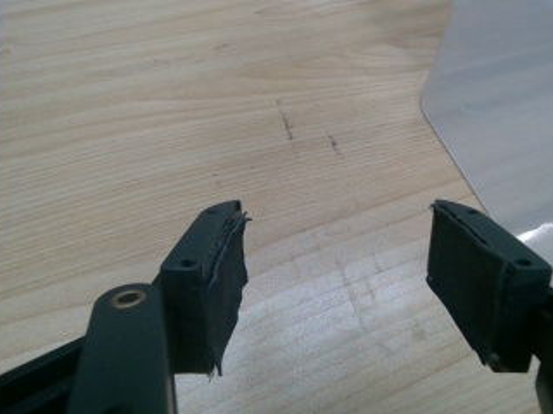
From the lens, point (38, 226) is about 183 mm away.
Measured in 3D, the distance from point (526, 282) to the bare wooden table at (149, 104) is 204 mm.
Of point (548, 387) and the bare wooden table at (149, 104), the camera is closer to point (548, 387).
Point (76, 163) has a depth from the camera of 199 mm.
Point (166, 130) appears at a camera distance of 208 mm.
